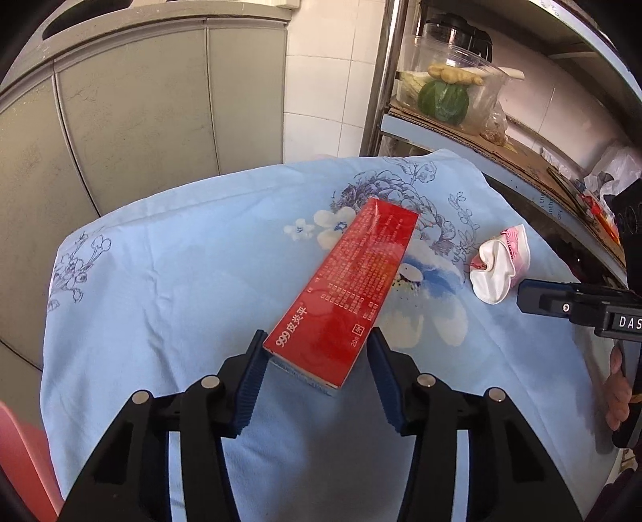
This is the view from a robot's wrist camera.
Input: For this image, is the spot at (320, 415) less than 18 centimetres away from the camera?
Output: Yes
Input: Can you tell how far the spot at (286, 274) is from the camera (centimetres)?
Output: 16.0 centimetres
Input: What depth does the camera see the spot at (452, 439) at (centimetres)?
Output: 4.9 centimetres
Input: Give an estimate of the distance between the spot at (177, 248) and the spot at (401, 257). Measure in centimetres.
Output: 15.3 centimetres
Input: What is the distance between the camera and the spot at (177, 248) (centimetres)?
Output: 15.8 centimetres
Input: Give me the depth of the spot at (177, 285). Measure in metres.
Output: 0.144 metres
